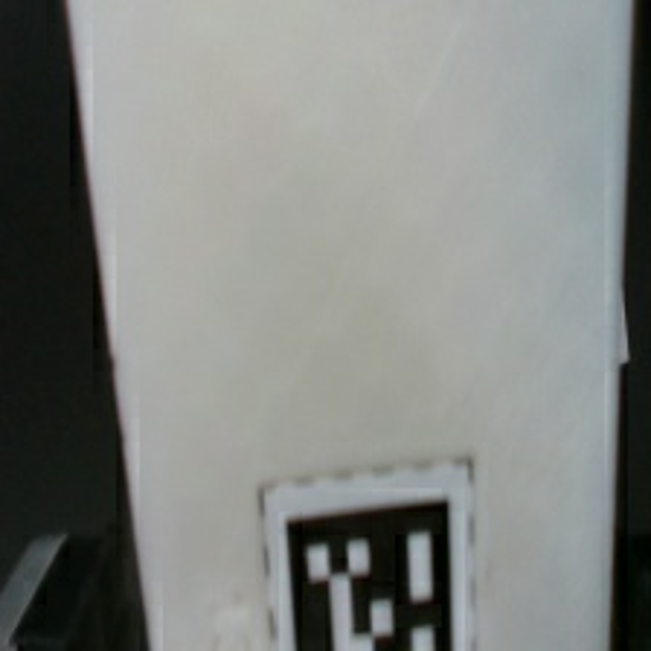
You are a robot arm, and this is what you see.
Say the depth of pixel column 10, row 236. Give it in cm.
Approximately 23.2 cm.
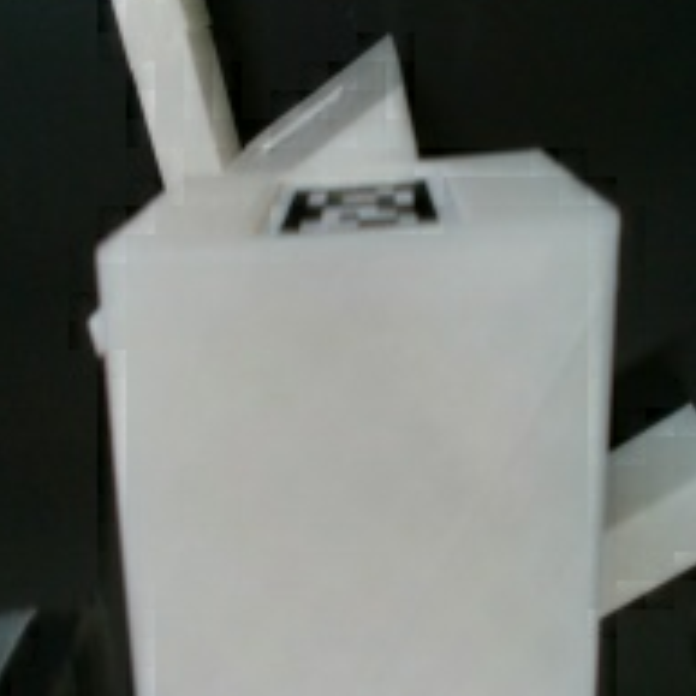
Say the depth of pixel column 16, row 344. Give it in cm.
Approximately 24.5 cm.
